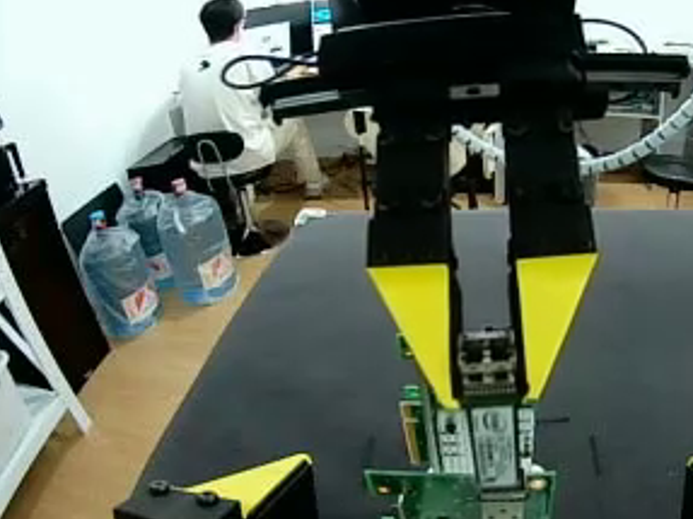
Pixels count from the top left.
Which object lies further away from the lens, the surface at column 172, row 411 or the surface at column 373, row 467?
the surface at column 172, row 411

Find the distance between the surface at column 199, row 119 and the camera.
~226 cm

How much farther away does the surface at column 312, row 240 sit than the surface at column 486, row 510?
~51 cm

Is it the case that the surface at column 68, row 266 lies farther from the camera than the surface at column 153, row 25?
no

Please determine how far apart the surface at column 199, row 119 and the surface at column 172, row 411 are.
~133 cm

